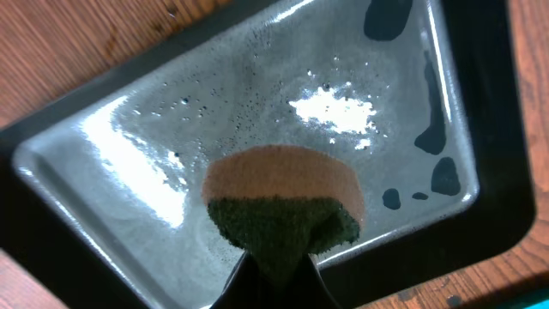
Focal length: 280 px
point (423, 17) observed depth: 145 mm.
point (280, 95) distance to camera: 158 mm.
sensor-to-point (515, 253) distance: 219 mm.
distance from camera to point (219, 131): 164 mm.
